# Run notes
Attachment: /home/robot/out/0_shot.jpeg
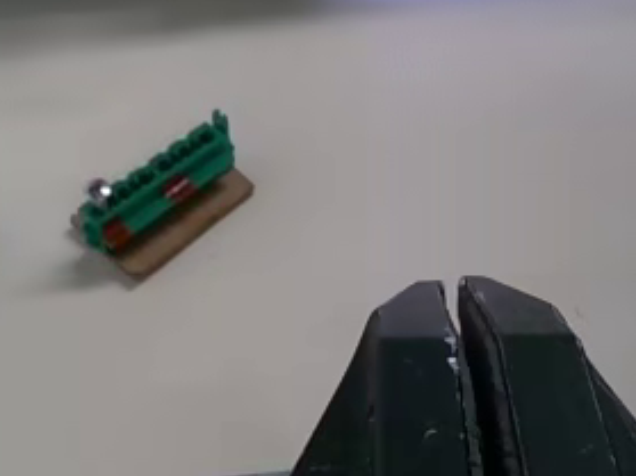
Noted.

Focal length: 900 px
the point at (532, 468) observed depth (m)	0.064
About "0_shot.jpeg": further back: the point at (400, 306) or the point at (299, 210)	point at (299, 210)
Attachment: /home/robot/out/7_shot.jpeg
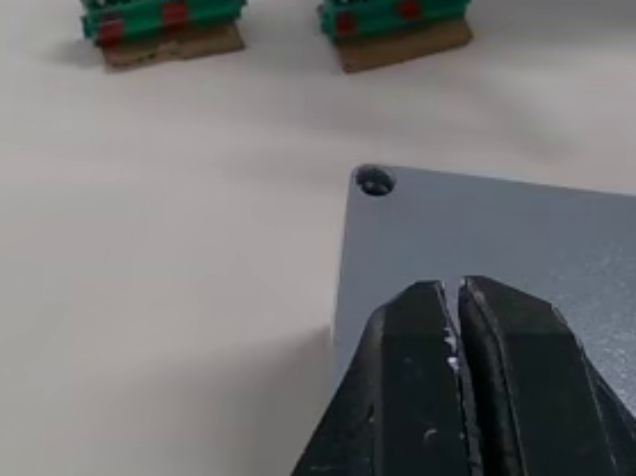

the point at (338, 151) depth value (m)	0.250
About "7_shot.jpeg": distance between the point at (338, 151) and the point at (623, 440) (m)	0.188
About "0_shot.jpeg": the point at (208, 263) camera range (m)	0.239
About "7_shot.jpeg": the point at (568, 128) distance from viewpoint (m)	0.260
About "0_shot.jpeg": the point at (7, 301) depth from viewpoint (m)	0.232
